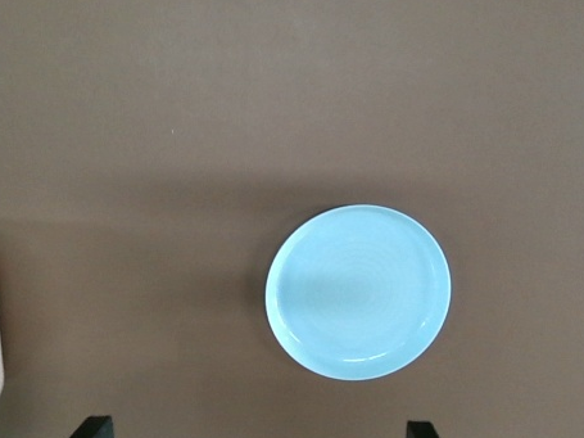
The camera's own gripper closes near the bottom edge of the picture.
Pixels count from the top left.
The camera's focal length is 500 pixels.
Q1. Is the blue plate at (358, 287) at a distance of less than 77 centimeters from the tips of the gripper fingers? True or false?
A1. true

